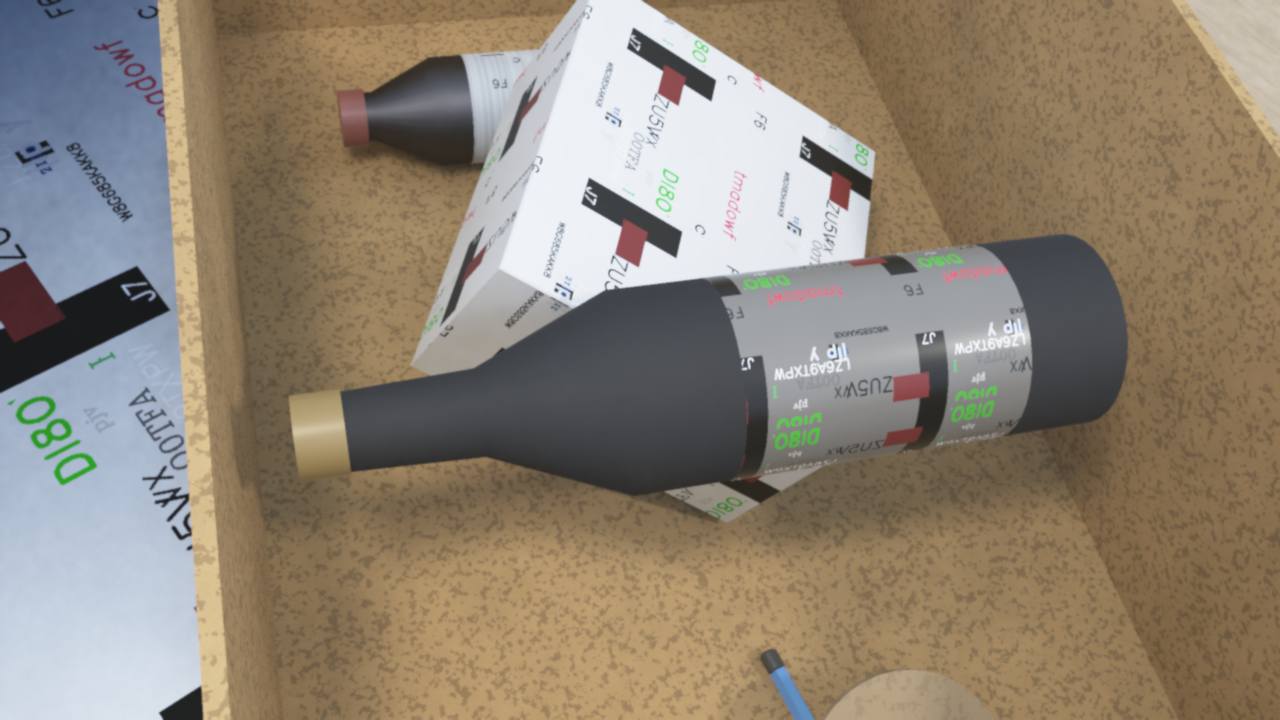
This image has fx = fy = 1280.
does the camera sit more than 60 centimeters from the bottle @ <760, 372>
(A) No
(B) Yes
A
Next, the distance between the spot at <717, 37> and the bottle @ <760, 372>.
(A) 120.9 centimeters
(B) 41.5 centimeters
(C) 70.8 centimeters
B
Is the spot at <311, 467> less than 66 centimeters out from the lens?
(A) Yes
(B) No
A
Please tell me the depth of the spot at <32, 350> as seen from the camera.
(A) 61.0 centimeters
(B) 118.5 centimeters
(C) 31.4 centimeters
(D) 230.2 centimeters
A
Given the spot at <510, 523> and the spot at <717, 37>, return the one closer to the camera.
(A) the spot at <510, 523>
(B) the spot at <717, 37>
A
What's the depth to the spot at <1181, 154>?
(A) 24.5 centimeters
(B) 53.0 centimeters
B
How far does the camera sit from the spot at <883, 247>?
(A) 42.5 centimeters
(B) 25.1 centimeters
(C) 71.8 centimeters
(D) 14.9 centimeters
C
